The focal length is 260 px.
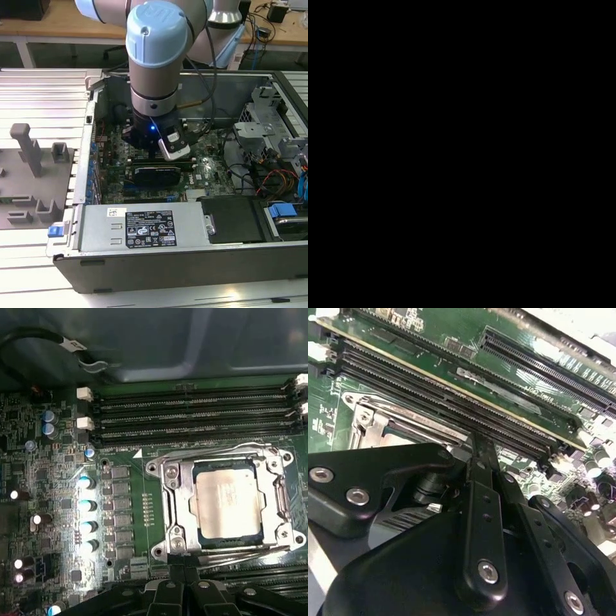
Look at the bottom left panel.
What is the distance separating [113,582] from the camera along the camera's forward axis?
0.17m

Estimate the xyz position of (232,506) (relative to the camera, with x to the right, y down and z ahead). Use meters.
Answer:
(0.051, 0.029, 0.170)

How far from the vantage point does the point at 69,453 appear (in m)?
0.19

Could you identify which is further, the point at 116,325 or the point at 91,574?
the point at 91,574

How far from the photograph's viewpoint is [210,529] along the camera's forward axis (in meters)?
0.17

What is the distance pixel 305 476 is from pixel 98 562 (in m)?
0.15

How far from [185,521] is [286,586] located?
0.258 ft

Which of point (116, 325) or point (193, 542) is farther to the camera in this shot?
point (193, 542)

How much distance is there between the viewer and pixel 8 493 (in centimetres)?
18.2

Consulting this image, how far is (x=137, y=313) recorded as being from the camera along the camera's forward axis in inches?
5.26

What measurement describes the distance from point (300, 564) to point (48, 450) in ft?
0.62

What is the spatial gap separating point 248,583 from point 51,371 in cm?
18.8

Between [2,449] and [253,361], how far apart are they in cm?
18.2

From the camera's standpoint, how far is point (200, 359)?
0.17 meters

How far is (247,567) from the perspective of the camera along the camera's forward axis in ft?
0.56

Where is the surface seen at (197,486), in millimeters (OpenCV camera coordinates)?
(29, 17, 173)

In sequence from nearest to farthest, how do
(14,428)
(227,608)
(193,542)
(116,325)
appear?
1. (227,608)
2. (116,325)
3. (193,542)
4. (14,428)

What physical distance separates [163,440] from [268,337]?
9.1cm

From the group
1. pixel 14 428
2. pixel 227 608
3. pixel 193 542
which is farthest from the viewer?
pixel 14 428

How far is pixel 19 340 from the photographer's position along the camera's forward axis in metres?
0.14

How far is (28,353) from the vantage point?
0.502ft

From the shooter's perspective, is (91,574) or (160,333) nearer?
(160,333)

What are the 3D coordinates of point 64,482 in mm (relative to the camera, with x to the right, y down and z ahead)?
(-61, 14, 183)
